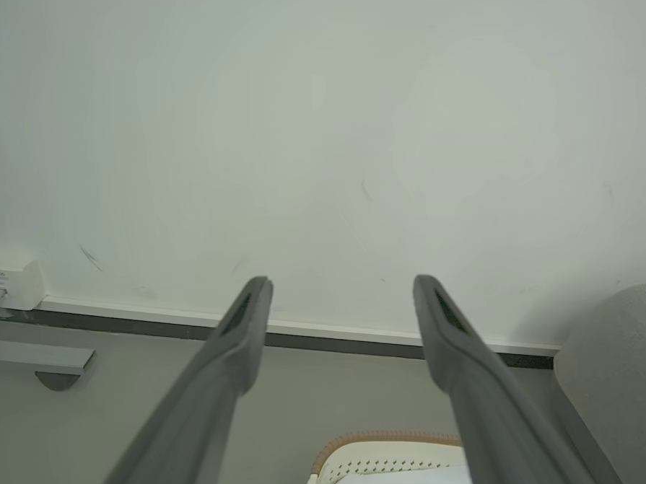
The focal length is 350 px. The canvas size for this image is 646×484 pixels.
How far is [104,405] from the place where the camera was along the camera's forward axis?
0.574m

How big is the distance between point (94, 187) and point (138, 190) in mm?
71

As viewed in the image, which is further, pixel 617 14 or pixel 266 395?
pixel 266 395

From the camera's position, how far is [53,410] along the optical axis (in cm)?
55.2

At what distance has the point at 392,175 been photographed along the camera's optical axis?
1.868 feet

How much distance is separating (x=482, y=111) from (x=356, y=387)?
0.537m

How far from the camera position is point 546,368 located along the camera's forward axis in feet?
2.539

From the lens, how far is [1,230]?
609 millimetres

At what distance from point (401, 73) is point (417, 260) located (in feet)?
1.031

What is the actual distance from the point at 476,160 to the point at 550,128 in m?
0.118

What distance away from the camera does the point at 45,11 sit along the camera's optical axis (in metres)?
0.461

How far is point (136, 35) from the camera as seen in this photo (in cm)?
47.6

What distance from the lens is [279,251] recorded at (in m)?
0.634

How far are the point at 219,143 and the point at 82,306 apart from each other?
430 millimetres

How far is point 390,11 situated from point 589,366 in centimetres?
62.9

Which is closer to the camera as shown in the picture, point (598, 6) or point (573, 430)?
point (598, 6)

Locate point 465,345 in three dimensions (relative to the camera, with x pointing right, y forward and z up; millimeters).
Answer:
(32, 75, -23)

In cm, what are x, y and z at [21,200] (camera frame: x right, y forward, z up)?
(-50.0, 58.4, 6.8)

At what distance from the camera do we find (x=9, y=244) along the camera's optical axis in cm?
62.1

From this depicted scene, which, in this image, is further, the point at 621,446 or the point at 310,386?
the point at 310,386

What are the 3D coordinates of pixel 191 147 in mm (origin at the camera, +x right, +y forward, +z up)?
(-199, 546, 144)
